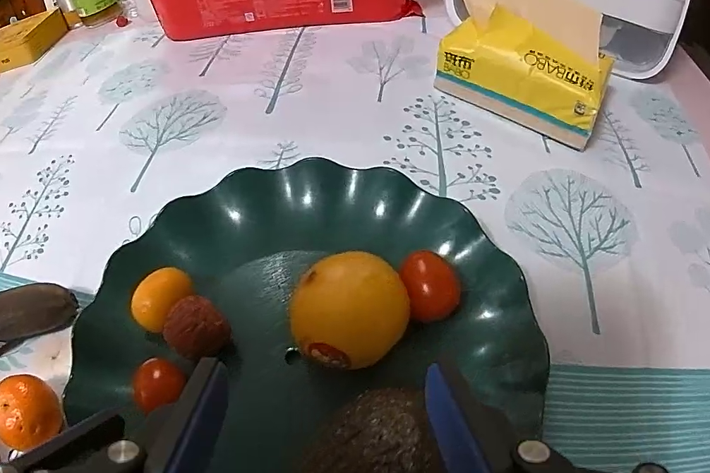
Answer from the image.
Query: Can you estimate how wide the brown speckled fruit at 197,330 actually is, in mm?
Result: 31
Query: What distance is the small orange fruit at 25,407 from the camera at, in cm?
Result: 17.6
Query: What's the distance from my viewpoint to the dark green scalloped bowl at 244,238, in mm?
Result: 257
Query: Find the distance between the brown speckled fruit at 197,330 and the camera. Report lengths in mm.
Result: 196
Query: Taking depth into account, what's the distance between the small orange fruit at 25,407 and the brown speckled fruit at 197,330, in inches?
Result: 4.3
